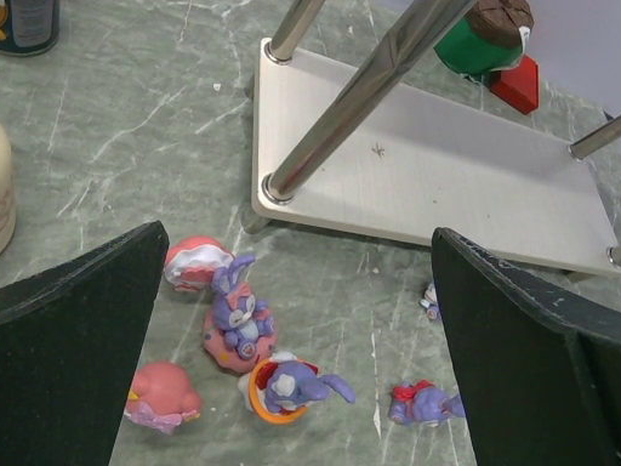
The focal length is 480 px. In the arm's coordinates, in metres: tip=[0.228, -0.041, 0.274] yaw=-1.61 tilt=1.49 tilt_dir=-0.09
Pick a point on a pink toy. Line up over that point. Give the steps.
Pink toy: at (164, 402)
Going straight down, the gripper lands at: (151, 366)
Error right in the image ≈ 0.012 m
Error up in the image ≈ -0.021 m
Image right, in the arm's axes = (cos(yaw), sin(yaw)) = (cos(-1.61), sin(-1.61)) = (-0.039, -0.999)
Image up, in the arm's axes = (-sin(yaw), cos(yaw)) = (0.999, -0.039)
Move = error right × image right + error up × image up = 0.012 × (-0.039, -0.999) + (-0.021) × (0.999, -0.039) = (-0.021, -0.011) m
Goal = tip + move = (0.228, -0.041) + (-0.021, -0.011) = (0.207, -0.052) m
Length of the move = √((-0.021)² + (-0.011)²) = 0.024 m
Lined up before the move (within 0.02 m)? 0.024 ≥ 0.02, so no
